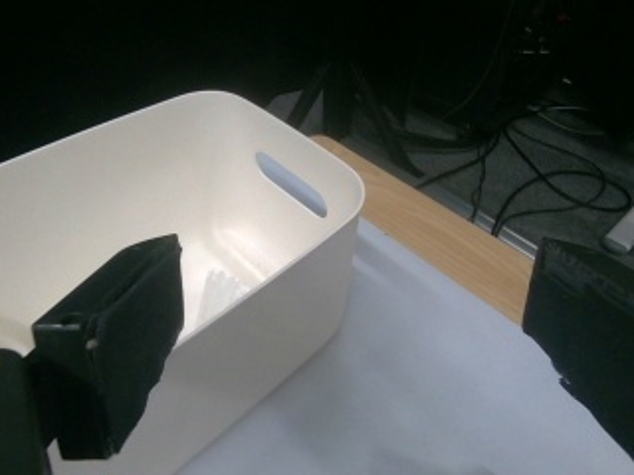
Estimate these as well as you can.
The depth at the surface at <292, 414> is 0.3 meters.
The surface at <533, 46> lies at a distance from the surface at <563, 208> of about 0.6 meters.
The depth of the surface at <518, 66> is 1.5 meters.
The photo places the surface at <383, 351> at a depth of 0.3 meters.
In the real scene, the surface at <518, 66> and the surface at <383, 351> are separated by 1.5 meters, point to point.
